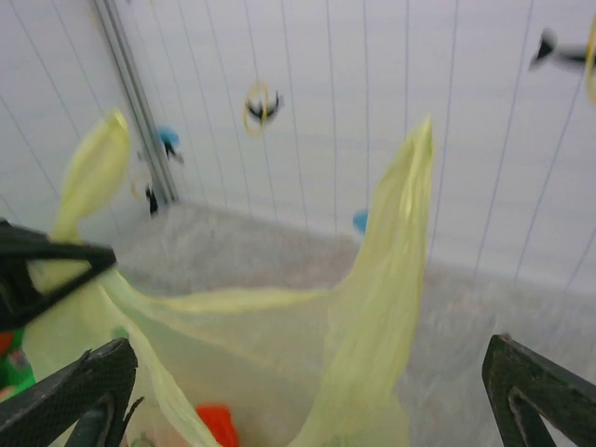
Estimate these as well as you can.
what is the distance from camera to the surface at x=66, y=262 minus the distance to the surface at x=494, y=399 Close to 17.2 centimetres.
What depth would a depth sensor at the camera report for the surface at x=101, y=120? The surface at x=101, y=120 sits about 79.6 centimetres away.
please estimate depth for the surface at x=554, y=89 44.6 centimetres.
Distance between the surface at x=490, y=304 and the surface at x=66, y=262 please Straight line: 53.3 centimetres.
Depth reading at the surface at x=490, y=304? Roughly 53.4 centimetres from the viewpoint.
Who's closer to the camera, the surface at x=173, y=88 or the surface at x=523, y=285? The surface at x=523, y=285 is closer.
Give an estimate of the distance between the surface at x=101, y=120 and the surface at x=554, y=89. Around 83.2 centimetres.
